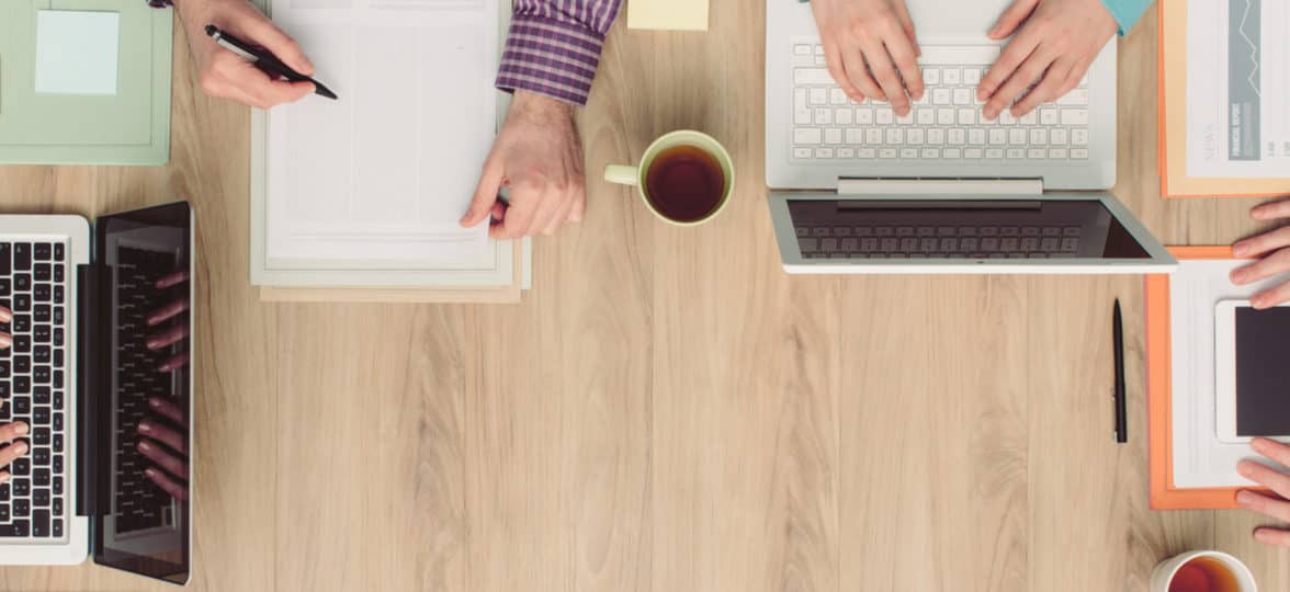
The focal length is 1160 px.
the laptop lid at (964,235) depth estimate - 97.5 centimetres.
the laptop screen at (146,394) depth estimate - 102.8 centimetres.
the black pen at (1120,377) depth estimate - 106.8 centimetres.
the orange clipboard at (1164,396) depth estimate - 107.8 centimetres.
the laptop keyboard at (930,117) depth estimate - 106.1 centimetres.
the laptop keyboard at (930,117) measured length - 26.9 centimetres.
